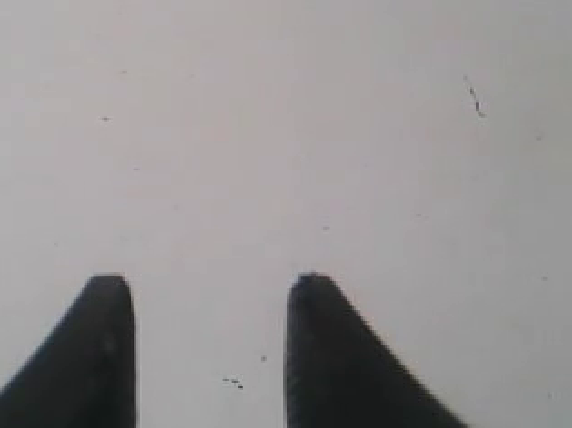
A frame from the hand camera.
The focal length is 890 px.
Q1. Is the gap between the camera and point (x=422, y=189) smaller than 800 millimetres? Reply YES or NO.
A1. YES

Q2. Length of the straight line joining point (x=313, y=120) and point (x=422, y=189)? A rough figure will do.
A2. about 84 millimetres

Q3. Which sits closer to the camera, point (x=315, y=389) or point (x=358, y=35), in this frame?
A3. point (x=315, y=389)

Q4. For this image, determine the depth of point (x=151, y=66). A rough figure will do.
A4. about 563 millimetres

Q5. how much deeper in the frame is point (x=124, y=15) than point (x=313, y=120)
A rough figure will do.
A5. about 131 millimetres

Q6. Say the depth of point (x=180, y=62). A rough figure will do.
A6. about 562 millimetres

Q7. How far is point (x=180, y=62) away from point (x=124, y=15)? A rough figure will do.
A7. about 94 millimetres

